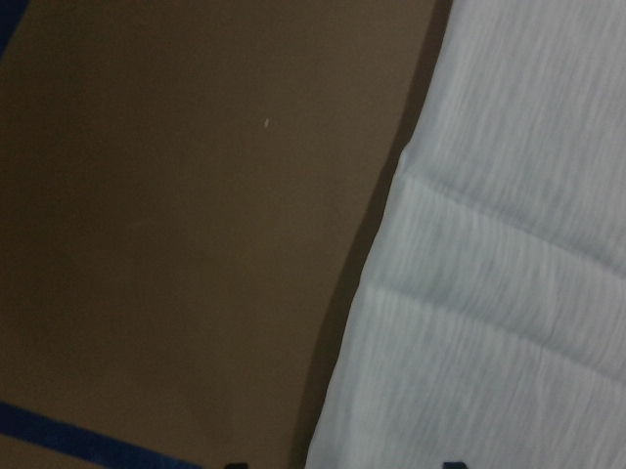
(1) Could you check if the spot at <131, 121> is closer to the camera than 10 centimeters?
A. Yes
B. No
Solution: B
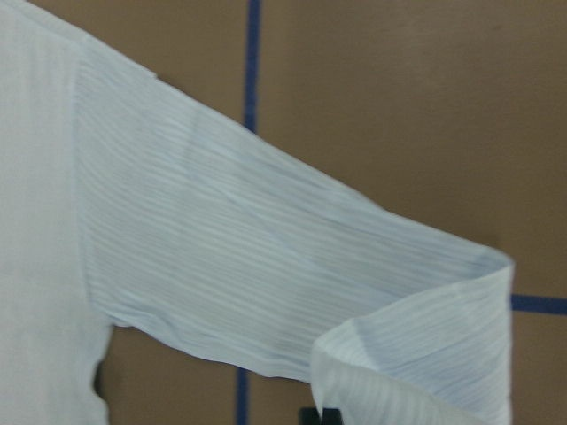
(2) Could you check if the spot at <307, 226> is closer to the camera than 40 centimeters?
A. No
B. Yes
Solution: B
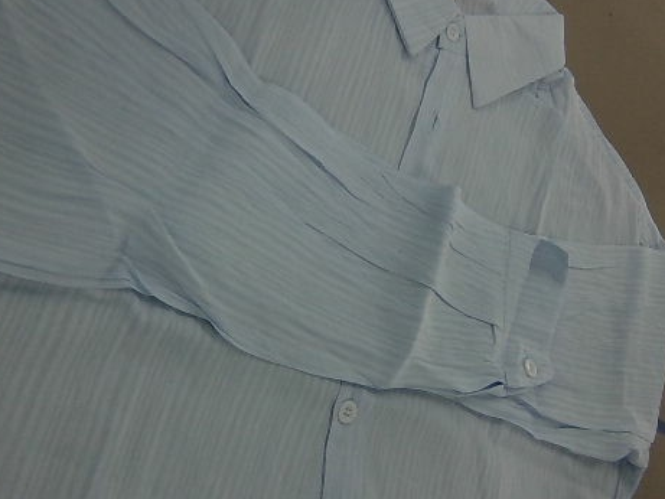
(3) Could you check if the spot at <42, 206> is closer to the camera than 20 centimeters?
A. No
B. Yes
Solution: A
